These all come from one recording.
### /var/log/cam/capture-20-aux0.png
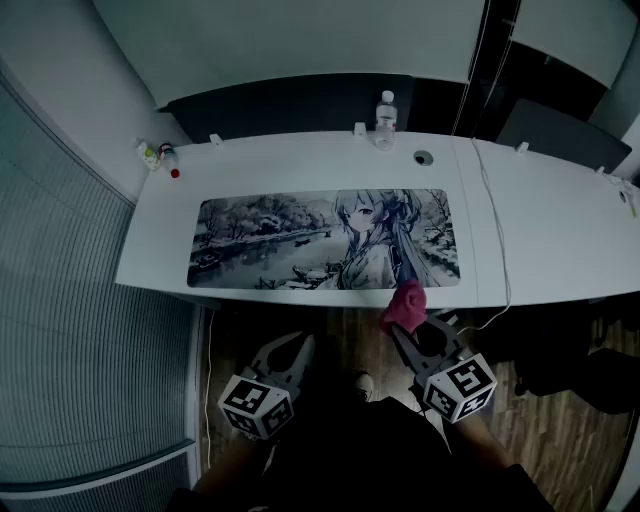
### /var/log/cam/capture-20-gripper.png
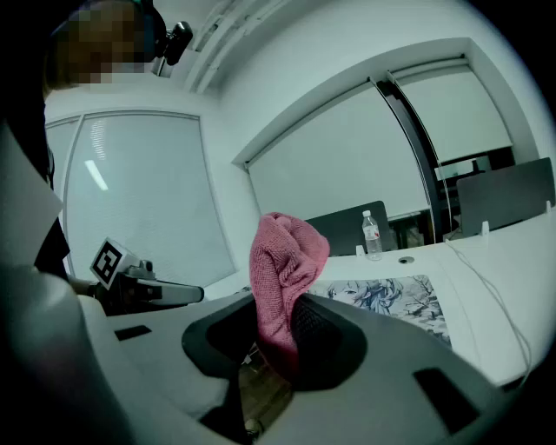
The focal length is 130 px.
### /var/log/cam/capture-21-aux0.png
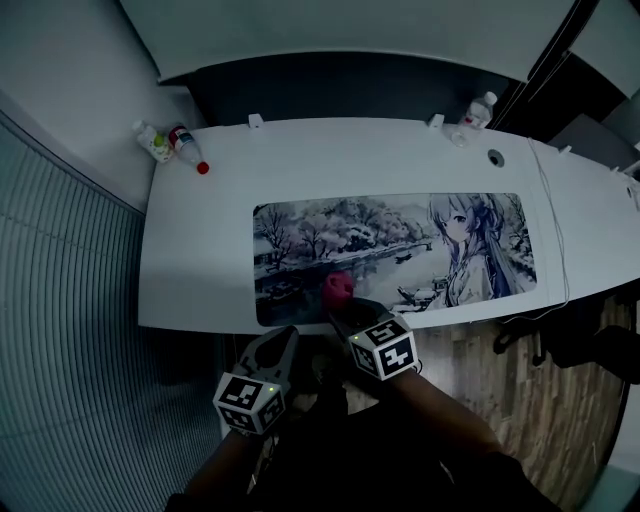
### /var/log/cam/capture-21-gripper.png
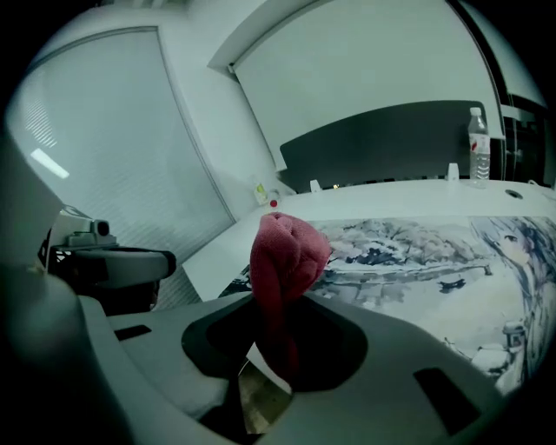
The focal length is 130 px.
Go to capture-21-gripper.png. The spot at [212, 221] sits 60.7 centimeters from the camera.
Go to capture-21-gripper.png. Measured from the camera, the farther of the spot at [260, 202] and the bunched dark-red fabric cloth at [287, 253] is the spot at [260, 202].
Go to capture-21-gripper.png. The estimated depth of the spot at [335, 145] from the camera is 41.7 centimeters.
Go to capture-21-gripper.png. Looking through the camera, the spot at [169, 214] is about 47.0 centimeters away.
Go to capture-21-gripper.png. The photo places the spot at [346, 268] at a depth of 18.7 centimeters.
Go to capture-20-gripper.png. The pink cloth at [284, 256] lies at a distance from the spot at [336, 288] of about 45.3 centimeters.
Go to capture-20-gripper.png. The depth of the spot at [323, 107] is 71.8 centimeters.
